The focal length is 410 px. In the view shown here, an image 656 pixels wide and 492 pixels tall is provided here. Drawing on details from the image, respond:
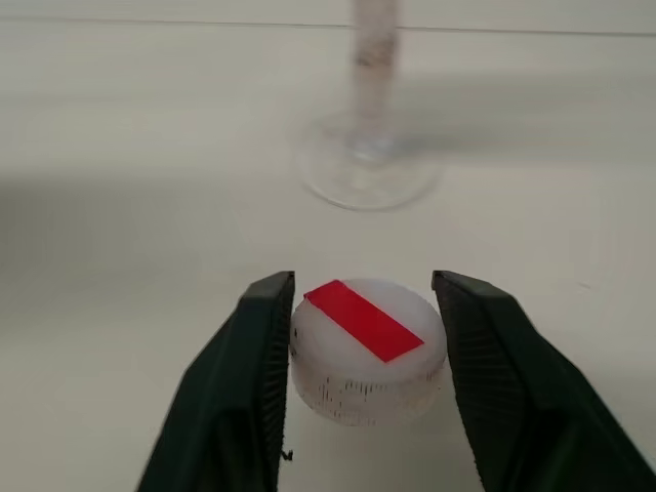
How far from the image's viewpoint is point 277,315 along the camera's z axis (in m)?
0.075

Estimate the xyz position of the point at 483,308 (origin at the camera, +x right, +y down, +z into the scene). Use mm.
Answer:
(30, 11, 74)

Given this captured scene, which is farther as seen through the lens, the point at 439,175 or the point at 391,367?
the point at 439,175

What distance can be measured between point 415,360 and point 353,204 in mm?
97

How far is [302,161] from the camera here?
18.7 centimetres

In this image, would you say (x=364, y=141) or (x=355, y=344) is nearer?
(x=355, y=344)

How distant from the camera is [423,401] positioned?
0.281ft

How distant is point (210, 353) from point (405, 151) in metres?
0.150

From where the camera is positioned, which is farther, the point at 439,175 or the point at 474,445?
the point at 439,175

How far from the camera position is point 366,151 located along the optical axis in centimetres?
18.9

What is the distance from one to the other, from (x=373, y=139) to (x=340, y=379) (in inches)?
5.43

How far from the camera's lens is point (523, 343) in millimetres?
65

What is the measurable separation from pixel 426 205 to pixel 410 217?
0.011 m

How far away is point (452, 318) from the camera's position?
0.290 feet

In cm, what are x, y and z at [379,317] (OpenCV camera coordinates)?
(1.4, 1.6, 9.0)

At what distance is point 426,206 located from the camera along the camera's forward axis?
0.168 m

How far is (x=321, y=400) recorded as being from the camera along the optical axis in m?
0.088

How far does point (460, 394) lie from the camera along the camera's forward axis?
84mm

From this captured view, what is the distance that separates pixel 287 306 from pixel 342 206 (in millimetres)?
89

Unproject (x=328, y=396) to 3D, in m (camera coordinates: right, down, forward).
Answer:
(0.002, 0.031, 0.085)
